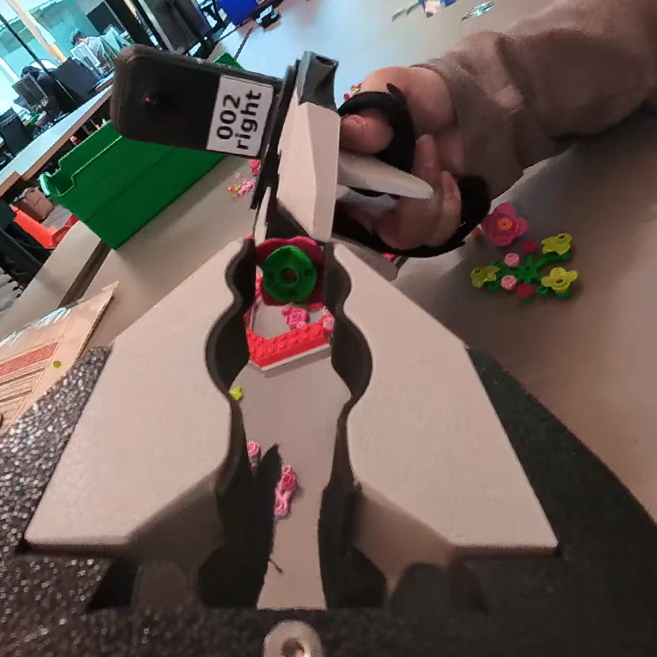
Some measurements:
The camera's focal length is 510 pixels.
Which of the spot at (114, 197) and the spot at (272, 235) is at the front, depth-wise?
The spot at (272, 235).
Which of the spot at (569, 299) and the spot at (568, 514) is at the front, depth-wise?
The spot at (568, 514).
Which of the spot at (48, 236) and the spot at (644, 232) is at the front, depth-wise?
The spot at (644, 232).
